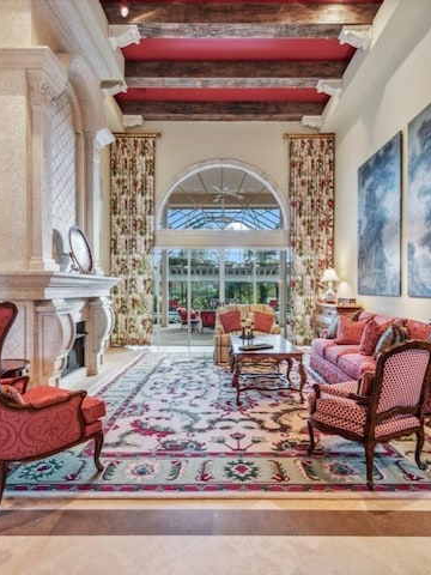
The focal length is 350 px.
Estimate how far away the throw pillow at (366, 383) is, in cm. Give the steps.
Opposite edges: (368, 370), (361, 396)
True size ≈ 18.9 cm
Size in the image = √((368 − 361)² + (396 − 370)²) = 27 px
Distance = focal length × true size / size in the image = 350 × 18.9 / 27 = 245.0 cm
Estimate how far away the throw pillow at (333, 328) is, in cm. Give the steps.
Opposite edges: (334, 316), (332, 339)
True size ≈ 36.5 cm
Size in the image = √((334 − 332)² + (339 − 316)²) = 23 px
Distance = focal length × true size / size in the image = 350 × 36.5 / 23 = 555.4 cm
